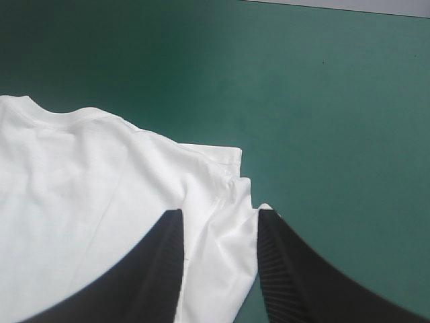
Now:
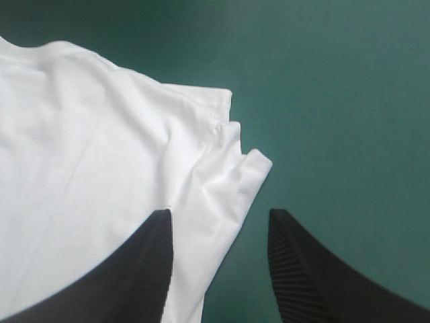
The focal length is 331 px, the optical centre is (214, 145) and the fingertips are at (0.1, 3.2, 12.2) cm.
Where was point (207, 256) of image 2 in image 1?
[223, 309]
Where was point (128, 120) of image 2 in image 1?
[148, 178]
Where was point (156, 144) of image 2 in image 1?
[174, 199]
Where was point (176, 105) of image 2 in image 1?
[191, 163]
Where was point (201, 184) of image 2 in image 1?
[216, 237]
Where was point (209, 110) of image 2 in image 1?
[222, 167]
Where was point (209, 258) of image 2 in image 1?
[225, 311]
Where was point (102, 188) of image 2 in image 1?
[124, 242]
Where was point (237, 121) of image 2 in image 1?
[247, 177]
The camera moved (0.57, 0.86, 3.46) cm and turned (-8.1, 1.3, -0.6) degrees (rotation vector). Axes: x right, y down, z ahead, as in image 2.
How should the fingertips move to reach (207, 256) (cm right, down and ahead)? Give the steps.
In image 1: (223, 309)
Lens distortion: small
Corrected for the turn = (223, 309) rotated by (8.1, -1.3, 0.6) degrees = (214, 254)
Shift in x = 214 − 207 = 7 px, too small to triangulate
Estimated depth ≈ 29.6 cm
Right of the camera = (x − centre x) × depth / focal length = (207 − 214) × 29.6 / 331 = -0.6 cm
Down from the camera = (y − centre y) × depth / focal length = (256 − 145) × 29.6 / 331 = 9.9 cm
Offset = (right, down, depth) − fingertips = (-0.6, 9.9, 29.6) − (0.1, 3.2, 12.2) = (-0.7, 6.7, 17.4) cm
Would the fingertips close on that exact spot? no
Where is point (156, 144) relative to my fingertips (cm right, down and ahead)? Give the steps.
In image 1: (174, 199)
Lens distortion: small, but the parallax is too slight for a reliable depth
Estimated depth ≈ 34.8 cm
Right of the camera = (x − centre x) × depth / focal length = (156 − 214) × 34.8 / 331 = -6.1 cm
Down from the camera = (y − centre y) × depth / focal length = (144 − 145) × 34.8 / 331 = -0.1 cm
Offset = (right, down, depth) − fingertips = (-6.1, -0.1, 34.8) − (0.1, 3.2, 12.2) = (-6.2, -3.3, 22.6) cm
Would the fingertips close on that exact spot? no
